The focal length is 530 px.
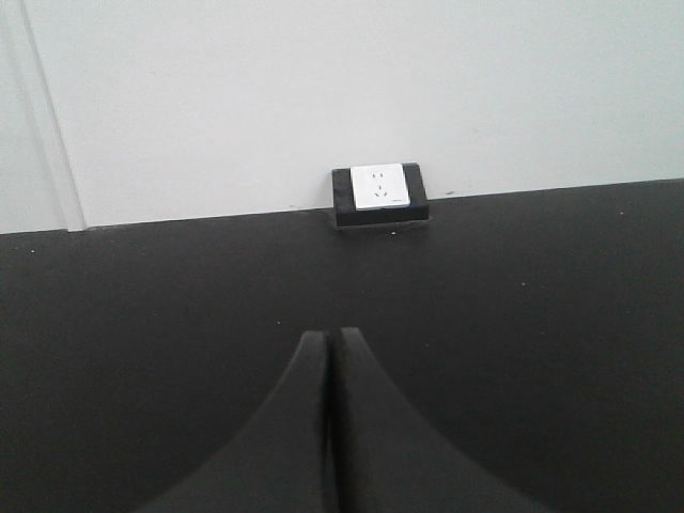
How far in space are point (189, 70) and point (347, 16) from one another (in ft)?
0.829

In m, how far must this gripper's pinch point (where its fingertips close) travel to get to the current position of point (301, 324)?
0.467

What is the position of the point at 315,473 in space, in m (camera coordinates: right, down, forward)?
(-0.002, 0.030, 0.065)

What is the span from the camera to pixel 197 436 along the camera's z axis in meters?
0.440

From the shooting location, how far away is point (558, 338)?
52.7cm

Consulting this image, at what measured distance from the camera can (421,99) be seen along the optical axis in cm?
84.1

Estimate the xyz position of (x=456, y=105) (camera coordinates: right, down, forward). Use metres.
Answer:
(0.205, -0.205, 0.847)

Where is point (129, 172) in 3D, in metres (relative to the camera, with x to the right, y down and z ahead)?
(-0.328, -0.098, 0.862)

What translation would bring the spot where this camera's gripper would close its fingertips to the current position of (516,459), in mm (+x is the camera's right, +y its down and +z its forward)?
(141, 141, 276)

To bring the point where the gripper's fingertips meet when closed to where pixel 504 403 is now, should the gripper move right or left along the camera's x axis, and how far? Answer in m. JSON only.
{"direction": "right", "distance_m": 0.149}

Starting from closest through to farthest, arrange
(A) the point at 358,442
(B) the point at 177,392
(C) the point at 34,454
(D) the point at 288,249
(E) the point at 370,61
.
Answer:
(A) the point at 358,442 → (C) the point at 34,454 → (B) the point at 177,392 → (D) the point at 288,249 → (E) the point at 370,61

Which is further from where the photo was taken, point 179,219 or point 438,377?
point 179,219

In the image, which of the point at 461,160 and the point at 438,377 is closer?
the point at 438,377

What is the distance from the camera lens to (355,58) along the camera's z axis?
80.9 cm

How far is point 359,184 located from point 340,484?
75.0 centimetres

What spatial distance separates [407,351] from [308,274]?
20.6 cm

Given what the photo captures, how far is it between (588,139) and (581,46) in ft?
0.506

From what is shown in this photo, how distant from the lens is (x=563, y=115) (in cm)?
86.5

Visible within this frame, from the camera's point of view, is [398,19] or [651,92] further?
[651,92]

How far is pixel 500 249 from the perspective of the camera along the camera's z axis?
71.6cm

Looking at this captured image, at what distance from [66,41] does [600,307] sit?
79.7cm

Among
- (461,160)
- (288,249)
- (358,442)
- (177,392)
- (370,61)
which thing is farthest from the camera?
(461,160)

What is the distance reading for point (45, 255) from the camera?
0.795m

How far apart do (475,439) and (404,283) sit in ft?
0.832

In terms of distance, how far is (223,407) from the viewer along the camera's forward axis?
1.540ft

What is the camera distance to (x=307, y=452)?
70 millimetres

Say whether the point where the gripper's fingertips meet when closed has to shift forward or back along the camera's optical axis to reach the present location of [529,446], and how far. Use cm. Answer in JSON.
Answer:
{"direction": "forward", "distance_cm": 28.5}
